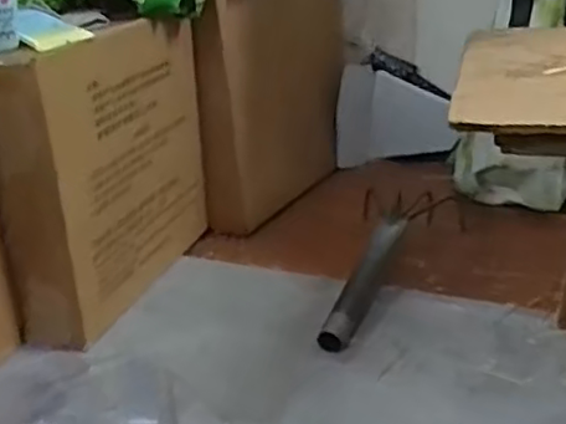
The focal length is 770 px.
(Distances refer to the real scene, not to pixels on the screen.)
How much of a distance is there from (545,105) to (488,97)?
4.8 cm

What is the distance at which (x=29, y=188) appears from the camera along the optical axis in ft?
2.224

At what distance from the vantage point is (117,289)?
2.510 feet

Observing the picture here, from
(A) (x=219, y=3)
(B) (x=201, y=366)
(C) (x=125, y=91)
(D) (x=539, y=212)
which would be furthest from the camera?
(D) (x=539, y=212)

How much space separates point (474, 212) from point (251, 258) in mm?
283

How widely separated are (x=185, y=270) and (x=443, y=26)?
53.9cm

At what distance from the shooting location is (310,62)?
1043 mm

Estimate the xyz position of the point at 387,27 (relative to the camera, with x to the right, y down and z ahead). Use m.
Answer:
(0.156, -0.274, 1.150)

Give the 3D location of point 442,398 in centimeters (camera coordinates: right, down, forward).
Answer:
(12.7, 14.8, 62.8)

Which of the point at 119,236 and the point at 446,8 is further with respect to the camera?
the point at 446,8

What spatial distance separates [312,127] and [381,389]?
50.0 centimetres

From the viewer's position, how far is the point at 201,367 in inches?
25.83

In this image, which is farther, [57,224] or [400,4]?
[400,4]

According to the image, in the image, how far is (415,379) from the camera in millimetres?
653

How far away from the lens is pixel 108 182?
28.19 inches

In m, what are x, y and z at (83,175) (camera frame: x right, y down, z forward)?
(-0.178, -0.032, 0.677)

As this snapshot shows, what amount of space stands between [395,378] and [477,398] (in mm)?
67

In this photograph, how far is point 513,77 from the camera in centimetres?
62.3

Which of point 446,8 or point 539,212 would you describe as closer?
point 539,212

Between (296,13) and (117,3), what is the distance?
28.5 centimetres

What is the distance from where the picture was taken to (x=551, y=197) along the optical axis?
0.939m

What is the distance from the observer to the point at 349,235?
94.7 centimetres

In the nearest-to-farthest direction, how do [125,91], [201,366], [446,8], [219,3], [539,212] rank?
[201,366]
[125,91]
[219,3]
[539,212]
[446,8]
